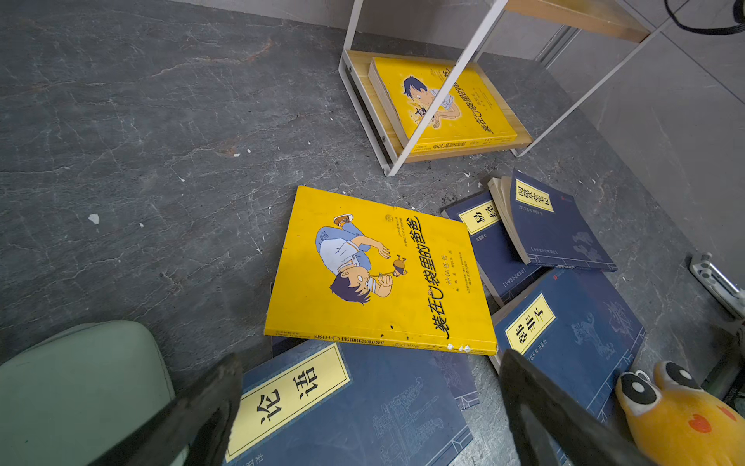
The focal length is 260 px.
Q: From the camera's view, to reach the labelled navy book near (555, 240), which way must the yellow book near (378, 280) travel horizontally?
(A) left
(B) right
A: (B)
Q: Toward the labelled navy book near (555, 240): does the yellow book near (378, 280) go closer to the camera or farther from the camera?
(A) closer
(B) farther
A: (B)
